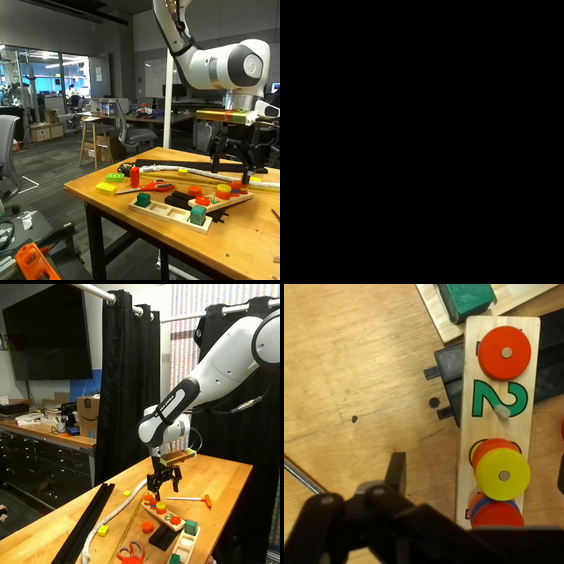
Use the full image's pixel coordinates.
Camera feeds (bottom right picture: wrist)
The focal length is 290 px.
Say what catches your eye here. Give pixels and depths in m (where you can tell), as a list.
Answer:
- orange ring (491, 446)
- small wooden number board (515, 429): 0.218 m
- red ring (493, 362)
- yellow ring (491, 480)

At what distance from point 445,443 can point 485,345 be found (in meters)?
0.090

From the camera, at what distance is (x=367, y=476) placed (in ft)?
0.836

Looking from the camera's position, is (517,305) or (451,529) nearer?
(451,529)

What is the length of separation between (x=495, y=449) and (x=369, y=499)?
11.2cm

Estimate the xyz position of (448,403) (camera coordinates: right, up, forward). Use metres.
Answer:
(0.021, 0.017, 0.245)

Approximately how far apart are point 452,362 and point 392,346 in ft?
0.175

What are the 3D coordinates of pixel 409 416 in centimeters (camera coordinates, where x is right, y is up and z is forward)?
(-1.2, 0.6, 24.7)

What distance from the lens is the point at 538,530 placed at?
0.095 metres

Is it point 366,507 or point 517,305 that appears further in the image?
point 517,305

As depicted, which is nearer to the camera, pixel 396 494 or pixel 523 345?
pixel 396 494

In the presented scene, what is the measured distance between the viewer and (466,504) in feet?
0.759

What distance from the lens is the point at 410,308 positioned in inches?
9.30

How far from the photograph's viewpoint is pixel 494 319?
204mm

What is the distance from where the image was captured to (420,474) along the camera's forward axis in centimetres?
25.3

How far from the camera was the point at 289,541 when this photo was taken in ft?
0.288

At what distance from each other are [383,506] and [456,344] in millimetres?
156

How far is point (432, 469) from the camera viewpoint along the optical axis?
252 millimetres
